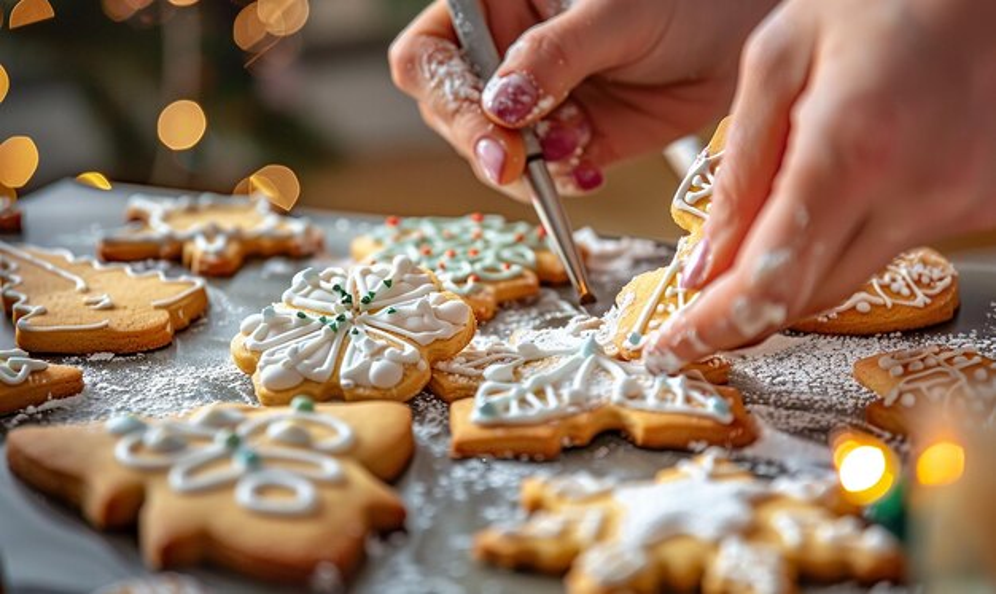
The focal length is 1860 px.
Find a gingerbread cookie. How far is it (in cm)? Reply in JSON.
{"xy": [233, 481], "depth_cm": 42.0}
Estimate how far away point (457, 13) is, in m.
0.608
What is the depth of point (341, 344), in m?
0.492
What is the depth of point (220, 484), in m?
0.419
